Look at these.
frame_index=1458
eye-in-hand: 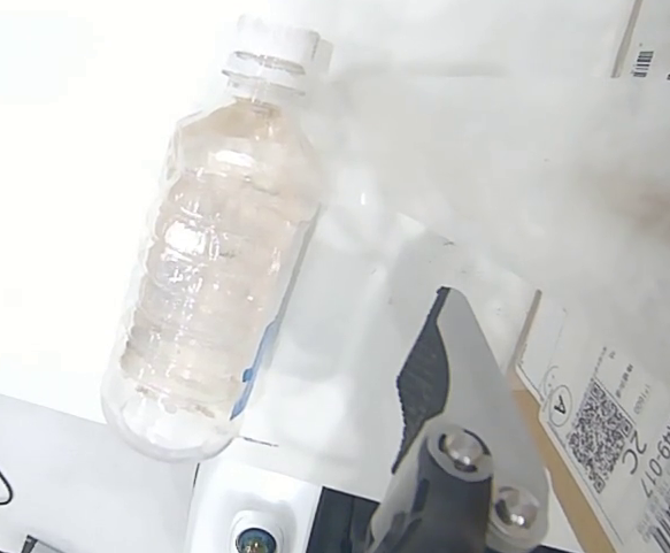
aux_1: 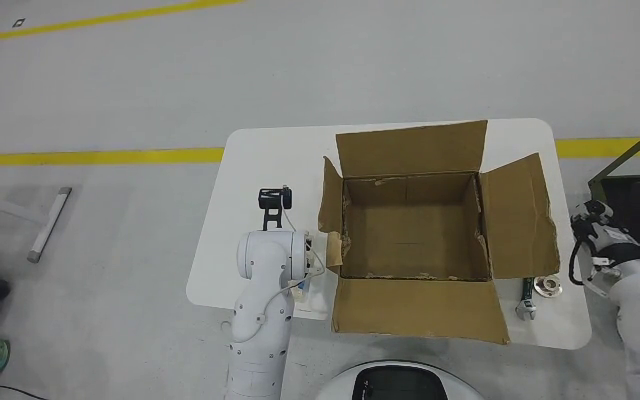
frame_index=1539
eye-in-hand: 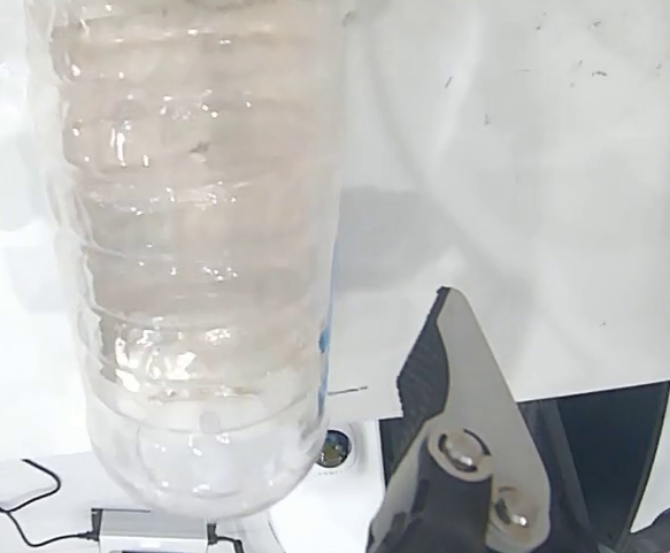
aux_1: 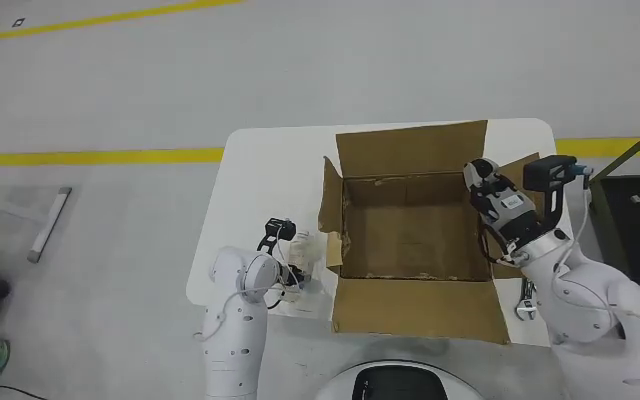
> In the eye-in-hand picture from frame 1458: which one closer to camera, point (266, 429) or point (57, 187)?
point (57, 187)
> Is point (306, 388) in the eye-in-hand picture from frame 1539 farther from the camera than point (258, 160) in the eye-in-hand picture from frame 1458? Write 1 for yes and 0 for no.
0
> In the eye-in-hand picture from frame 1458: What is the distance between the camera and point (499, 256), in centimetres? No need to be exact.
26
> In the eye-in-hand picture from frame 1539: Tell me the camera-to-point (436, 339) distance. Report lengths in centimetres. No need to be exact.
12
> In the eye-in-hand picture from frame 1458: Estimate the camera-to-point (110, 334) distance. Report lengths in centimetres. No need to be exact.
27
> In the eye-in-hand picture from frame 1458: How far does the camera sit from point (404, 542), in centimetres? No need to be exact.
8
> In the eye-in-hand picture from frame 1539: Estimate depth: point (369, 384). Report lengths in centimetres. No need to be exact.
22
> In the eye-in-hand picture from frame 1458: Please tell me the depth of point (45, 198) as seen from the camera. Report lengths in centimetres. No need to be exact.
25
